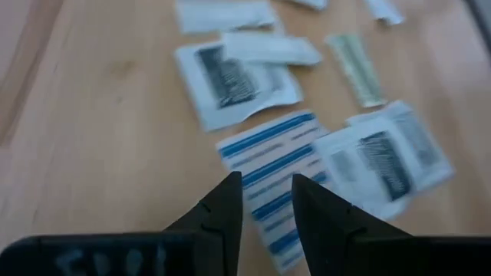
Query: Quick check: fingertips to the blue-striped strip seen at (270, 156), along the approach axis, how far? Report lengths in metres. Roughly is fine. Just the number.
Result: 0.02
